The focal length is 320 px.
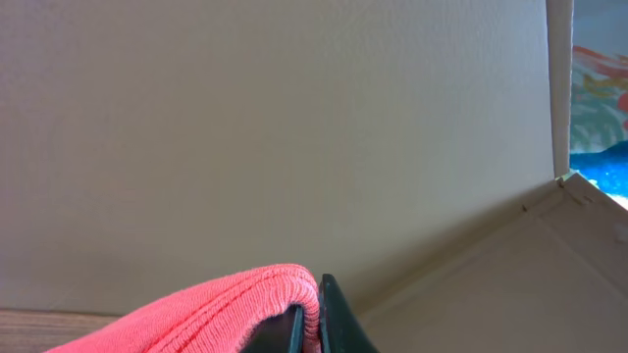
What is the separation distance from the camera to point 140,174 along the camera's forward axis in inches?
13.21

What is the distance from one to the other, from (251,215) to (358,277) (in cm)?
35.9

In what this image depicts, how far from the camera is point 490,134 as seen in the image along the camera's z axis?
20.97 inches

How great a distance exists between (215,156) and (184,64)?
111 millimetres

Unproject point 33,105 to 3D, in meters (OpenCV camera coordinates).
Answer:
(-0.225, -0.058, 0.253)

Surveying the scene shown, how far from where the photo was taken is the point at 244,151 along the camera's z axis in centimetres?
36.6

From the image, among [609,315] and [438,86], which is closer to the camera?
[438,86]

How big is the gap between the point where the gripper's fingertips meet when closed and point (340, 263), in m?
0.555

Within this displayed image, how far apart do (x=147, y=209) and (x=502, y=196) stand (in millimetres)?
701

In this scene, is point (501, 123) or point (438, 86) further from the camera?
point (501, 123)

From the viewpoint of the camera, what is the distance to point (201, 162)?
354mm

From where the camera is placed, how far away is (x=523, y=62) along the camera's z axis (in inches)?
17.84

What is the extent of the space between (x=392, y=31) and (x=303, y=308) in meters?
0.327

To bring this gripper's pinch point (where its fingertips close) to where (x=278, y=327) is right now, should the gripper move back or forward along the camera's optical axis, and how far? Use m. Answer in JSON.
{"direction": "back", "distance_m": 0.032}

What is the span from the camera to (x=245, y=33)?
0.906 feet

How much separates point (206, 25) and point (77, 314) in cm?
44.2

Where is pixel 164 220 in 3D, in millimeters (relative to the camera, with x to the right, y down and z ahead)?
(-185, 53, 392)

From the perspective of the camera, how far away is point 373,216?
0.563 m

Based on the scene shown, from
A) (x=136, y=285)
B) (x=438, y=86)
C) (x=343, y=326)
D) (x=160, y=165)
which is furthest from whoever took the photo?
(x=136, y=285)

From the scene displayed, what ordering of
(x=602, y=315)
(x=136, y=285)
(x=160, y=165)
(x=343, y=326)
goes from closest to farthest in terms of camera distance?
(x=343, y=326) < (x=160, y=165) < (x=136, y=285) < (x=602, y=315)

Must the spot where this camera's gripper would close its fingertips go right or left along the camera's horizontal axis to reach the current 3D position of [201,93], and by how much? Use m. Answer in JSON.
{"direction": "left", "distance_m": 0.104}

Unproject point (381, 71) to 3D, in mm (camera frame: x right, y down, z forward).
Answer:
(76, -120, 359)

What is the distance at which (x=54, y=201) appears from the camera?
0.317 meters

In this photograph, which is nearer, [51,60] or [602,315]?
[51,60]

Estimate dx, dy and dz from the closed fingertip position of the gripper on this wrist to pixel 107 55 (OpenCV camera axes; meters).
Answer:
(-0.161, -0.129, 0.152)

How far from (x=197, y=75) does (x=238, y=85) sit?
39mm

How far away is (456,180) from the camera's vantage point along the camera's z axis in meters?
0.592
